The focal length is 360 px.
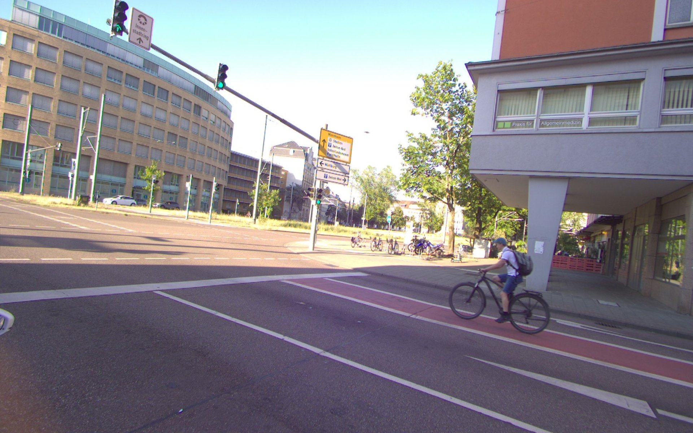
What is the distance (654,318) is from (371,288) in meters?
7.98

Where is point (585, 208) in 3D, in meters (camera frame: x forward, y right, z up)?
(20.60, 13.72, 0.99)

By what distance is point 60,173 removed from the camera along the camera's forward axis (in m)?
53.4

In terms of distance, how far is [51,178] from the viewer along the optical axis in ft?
172

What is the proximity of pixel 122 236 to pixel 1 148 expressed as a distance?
54.6 meters

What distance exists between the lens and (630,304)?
469 inches

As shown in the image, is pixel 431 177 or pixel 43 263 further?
pixel 431 177

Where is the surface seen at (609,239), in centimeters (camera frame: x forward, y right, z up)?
(2834, 2080, -104)

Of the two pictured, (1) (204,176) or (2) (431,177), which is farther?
(1) (204,176)

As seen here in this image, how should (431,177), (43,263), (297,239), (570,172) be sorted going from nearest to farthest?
(43,263)
(570,172)
(297,239)
(431,177)

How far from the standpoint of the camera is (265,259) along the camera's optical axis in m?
12.3

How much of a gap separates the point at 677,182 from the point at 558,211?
334cm

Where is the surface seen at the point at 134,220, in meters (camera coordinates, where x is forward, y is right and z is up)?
(21.43, -12.84, 0.34)

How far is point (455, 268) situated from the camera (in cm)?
1931

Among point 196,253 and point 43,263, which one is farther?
point 196,253

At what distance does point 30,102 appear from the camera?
164 ft

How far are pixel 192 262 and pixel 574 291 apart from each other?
13.8 m

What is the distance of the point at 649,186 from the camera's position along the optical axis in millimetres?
12411

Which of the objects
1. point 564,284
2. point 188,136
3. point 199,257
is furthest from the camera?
point 188,136

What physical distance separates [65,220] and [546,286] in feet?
64.9

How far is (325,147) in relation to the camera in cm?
1773

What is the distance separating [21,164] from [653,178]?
6864cm

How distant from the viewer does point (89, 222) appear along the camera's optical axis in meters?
16.1
